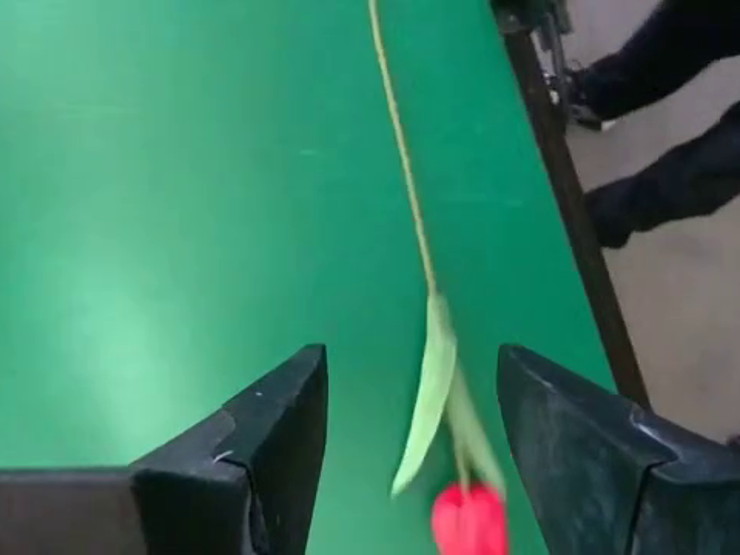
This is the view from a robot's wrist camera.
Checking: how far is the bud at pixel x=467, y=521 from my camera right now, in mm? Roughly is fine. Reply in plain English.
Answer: About 255 millimeters from the camera.
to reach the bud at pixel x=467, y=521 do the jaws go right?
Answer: yep
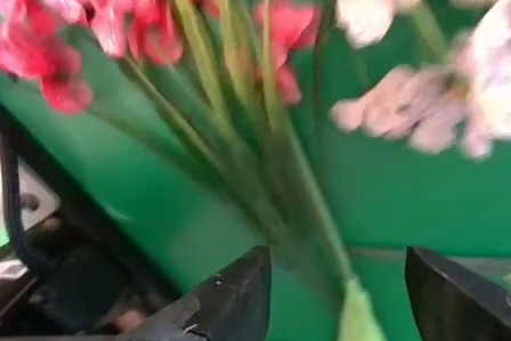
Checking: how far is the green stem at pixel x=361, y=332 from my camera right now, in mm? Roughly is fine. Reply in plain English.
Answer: About 228 millimeters from the camera.
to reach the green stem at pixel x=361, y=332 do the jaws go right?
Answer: yep
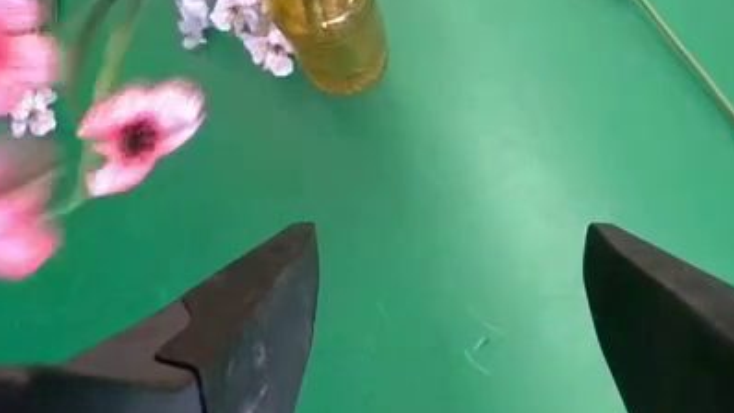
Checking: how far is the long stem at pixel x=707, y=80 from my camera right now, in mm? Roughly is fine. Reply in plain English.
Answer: About 400 millimeters from the camera.
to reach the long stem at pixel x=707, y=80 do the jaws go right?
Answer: yep
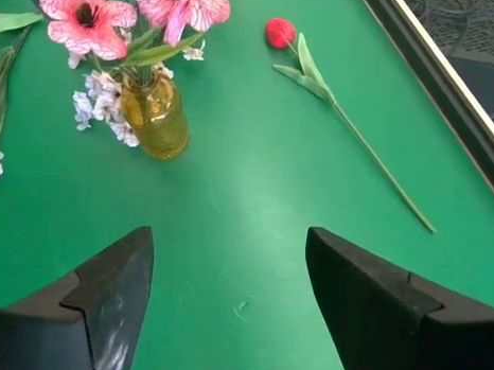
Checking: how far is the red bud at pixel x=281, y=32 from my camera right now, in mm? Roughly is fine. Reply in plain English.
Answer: About 451 millimeters from the camera.
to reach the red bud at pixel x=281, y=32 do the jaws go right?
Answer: yep
